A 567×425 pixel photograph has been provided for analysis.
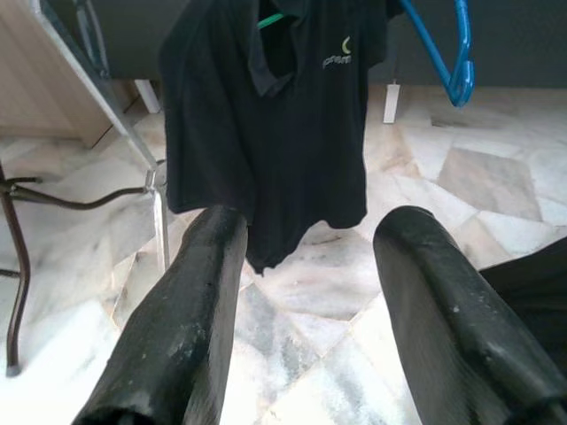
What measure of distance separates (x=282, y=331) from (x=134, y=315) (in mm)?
815

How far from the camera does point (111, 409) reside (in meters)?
0.061

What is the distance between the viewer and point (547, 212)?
996mm

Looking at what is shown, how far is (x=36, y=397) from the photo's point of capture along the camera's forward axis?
0.801 meters

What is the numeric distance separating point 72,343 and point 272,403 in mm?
523

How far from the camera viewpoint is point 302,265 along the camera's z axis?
3.126ft

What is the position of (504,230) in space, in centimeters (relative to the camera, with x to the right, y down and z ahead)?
(59.9, 4.3, 97.2)

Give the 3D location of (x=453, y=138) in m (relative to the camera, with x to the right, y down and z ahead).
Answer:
(0.570, -0.261, 1.212)

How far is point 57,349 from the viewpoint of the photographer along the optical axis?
869mm

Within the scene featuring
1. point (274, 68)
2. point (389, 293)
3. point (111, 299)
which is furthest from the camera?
point (111, 299)

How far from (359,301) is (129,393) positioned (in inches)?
33.78

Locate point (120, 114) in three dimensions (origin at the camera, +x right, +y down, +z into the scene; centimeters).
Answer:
(-31.6, -19.1, 67.4)

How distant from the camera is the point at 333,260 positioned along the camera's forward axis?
95.2cm

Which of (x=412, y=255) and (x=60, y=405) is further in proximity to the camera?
(x=60, y=405)

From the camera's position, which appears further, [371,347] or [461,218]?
[461,218]

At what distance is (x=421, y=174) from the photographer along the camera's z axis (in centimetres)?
112.3

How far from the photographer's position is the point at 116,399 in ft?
0.199

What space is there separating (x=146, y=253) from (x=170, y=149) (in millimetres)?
671

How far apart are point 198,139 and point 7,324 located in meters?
0.887

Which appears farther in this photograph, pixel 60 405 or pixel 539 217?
pixel 539 217

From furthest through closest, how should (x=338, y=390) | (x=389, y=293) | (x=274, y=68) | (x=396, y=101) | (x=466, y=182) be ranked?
(x=396, y=101), (x=466, y=182), (x=338, y=390), (x=274, y=68), (x=389, y=293)

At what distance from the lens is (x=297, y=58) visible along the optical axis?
0.431 m

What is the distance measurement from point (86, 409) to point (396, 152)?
1230 mm
